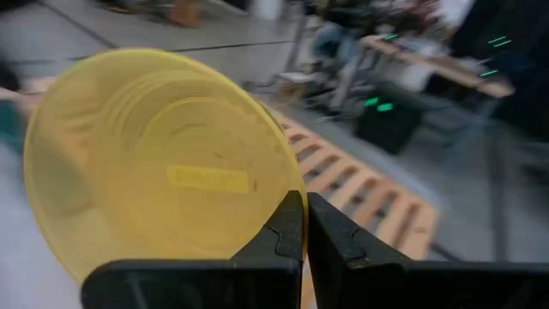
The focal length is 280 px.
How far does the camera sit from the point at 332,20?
2998mm

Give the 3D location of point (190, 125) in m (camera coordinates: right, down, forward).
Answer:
(-0.043, -0.015, 0.135)

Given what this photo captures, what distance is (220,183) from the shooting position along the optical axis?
0.142m

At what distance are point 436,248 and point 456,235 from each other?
27.6cm

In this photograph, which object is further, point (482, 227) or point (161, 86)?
point (482, 227)

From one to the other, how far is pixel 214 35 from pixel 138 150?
447.0cm

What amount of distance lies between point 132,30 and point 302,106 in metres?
2.404

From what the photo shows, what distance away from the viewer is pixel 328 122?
2811mm

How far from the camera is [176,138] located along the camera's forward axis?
5.46 inches

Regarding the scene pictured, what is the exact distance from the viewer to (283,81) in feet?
10.307

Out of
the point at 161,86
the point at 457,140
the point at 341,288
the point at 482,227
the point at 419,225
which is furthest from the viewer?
the point at 457,140

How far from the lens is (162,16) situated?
4.106m

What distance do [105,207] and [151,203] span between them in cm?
2.3

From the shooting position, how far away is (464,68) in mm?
2507

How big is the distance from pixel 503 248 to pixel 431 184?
64.0 cm

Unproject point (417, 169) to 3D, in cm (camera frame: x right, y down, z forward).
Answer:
(124.3, 11.9, 247.1)

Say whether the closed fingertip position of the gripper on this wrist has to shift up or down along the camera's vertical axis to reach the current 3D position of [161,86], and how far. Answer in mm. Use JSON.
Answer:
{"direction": "up", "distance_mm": 50}

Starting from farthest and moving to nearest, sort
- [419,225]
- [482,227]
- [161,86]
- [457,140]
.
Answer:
[457,140], [482,227], [419,225], [161,86]

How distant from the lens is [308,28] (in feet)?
10.784

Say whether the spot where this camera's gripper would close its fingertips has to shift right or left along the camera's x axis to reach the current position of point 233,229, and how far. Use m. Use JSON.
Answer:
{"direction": "left", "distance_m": 0.033}

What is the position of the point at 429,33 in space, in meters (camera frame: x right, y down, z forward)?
(1.698, -1.374, 3.094)

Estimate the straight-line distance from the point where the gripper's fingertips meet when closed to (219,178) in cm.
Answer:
5.2

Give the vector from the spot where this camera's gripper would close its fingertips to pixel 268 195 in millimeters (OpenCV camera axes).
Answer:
(-15, 0, 24)

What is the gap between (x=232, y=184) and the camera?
0.141 m

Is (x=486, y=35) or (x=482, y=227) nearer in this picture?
(x=482, y=227)

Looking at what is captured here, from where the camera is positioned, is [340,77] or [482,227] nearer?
[482,227]

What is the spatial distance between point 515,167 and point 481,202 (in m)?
1.294
